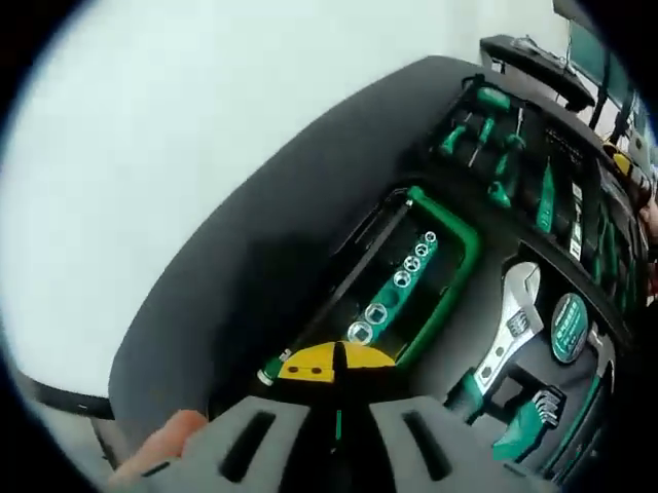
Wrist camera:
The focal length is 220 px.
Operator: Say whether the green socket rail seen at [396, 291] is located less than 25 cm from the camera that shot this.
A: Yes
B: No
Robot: A
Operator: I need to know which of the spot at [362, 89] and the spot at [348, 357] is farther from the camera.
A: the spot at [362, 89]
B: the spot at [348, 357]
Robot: A
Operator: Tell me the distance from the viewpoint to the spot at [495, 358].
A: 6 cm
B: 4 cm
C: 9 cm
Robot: C
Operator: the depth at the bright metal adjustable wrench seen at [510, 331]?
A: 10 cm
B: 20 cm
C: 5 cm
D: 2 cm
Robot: A
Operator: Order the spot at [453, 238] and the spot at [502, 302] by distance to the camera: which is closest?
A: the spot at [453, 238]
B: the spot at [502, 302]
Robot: B
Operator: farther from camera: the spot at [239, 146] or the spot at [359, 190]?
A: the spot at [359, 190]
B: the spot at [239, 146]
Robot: B
